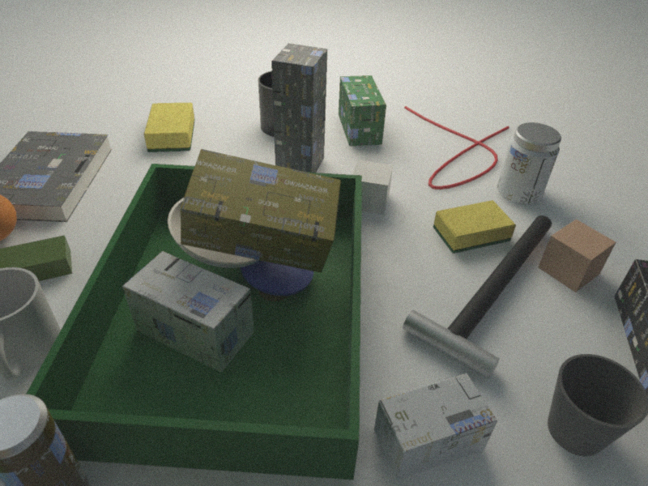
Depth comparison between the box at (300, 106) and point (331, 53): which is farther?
Point (331, 53).
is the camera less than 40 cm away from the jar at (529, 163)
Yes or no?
No.
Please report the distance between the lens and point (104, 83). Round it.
112 cm.
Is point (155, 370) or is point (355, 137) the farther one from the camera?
Point (355, 137).
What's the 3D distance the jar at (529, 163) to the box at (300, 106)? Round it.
35 cm.
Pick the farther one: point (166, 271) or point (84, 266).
Point (84, 266).
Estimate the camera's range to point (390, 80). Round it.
117 cm.
